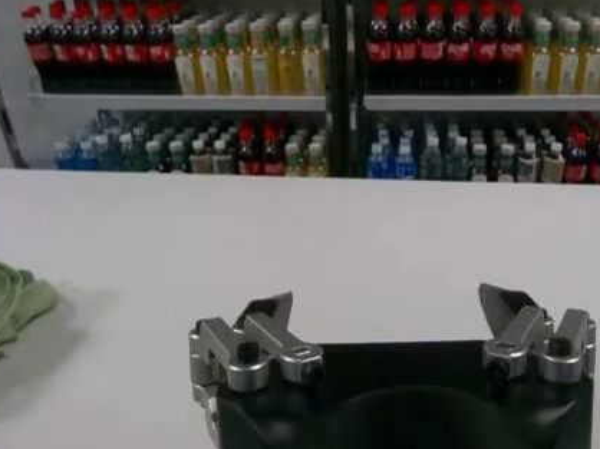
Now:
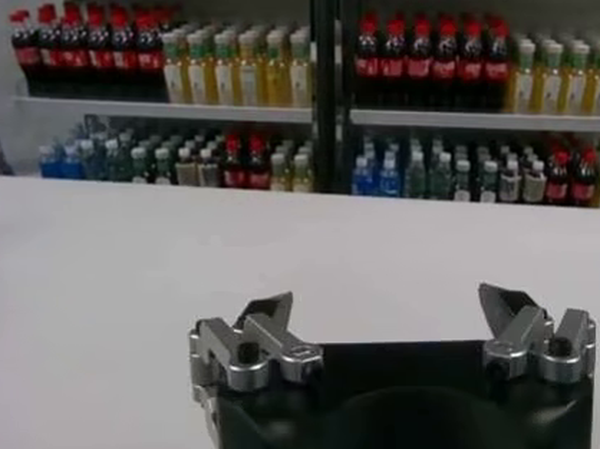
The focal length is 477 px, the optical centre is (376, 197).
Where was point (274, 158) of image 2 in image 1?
[288, 147]
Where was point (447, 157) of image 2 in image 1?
[463, 141]
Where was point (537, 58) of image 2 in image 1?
[554, 36]
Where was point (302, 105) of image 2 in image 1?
[315, 93]
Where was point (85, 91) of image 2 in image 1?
[98, 85]
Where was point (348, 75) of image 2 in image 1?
[360, 61]
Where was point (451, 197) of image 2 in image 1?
[468, 180]
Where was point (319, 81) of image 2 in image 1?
[331, 68]
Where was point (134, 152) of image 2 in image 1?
[148, 146]
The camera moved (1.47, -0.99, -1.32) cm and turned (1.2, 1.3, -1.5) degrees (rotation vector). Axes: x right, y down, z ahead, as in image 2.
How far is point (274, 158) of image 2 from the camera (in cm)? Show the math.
Same point in image 1: (288, 147)
Lens distortion: small
With the camera's turn undone = (288, 147) rotated by (-1.2, -1.3, 1.5) degrees = (278, 154)
Disparity in x = 278 - 274 = 4 px, too small to triangulate
Depth ≈ 142.3 cm
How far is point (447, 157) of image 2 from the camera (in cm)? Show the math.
Same point in image 1: (463, 141)
Lens distortion: small
With the camera's turn undone = (463, 141) rotated by (-1.2, -1.3, 1.5) degrees = (453, 153)
Disparity in x = 453 - 447 = 6 px, too small to triangulate
Depth ≈ 139.0 cm
